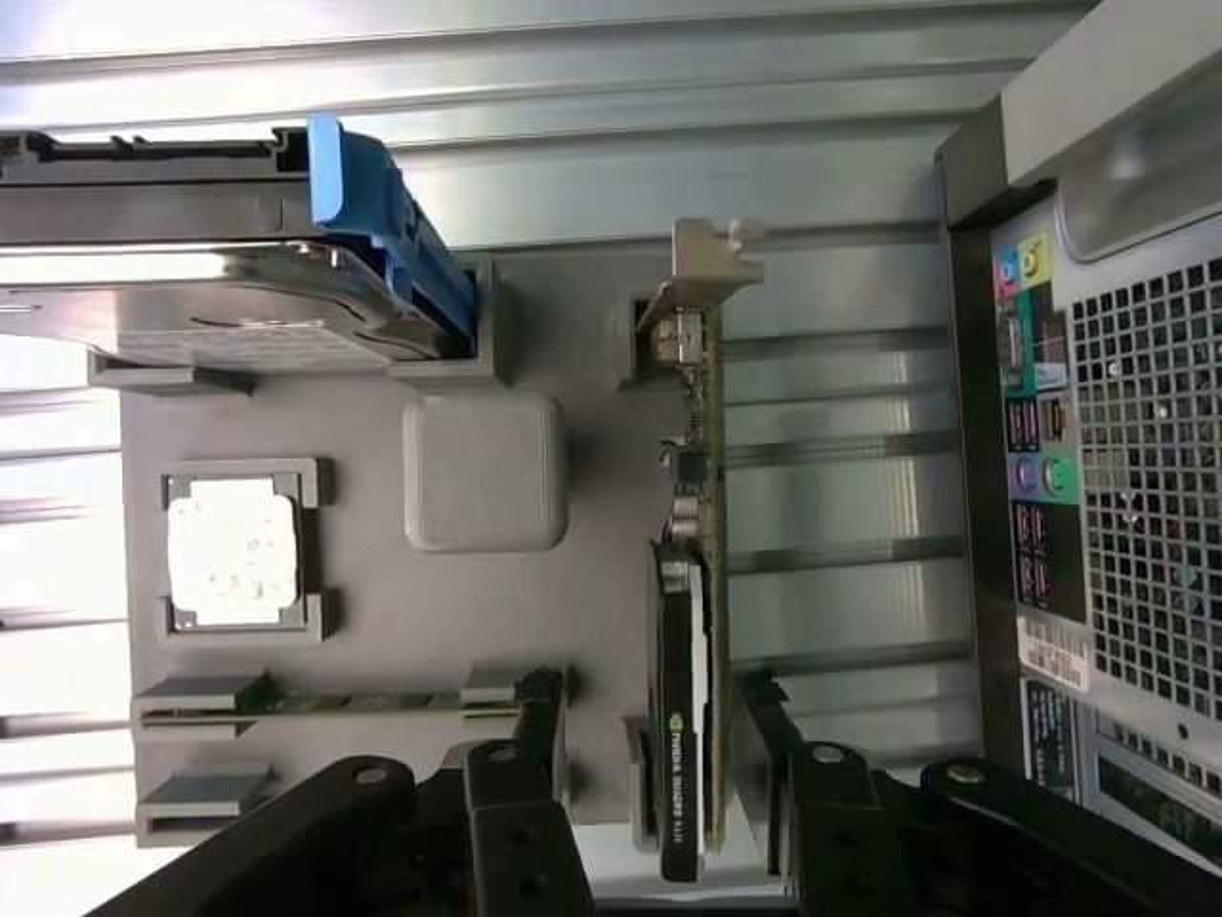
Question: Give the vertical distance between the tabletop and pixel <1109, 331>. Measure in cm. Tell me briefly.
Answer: Its height is 7.2 centimetres.

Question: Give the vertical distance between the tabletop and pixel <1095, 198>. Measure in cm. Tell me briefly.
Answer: Its height is 7.1 centimetres.

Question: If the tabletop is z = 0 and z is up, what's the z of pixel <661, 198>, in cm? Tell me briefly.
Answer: Its height is 0.0 centimetres.

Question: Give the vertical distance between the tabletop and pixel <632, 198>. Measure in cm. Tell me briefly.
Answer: It's 0.0 centimetres up.

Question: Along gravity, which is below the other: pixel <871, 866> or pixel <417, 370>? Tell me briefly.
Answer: Pixel <417, 370> is lower.

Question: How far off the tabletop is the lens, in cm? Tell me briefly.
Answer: The camera is at 27.5 centimetres.

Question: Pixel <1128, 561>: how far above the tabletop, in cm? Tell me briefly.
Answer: It's 7.2 centimetres up.

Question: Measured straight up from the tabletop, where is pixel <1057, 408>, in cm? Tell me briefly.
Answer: Its height is 4.9 centimetres.

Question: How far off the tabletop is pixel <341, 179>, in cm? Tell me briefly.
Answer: It's 16.2 centimetres up.

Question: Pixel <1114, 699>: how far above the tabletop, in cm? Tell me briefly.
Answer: It's 6.5 centimetres up.

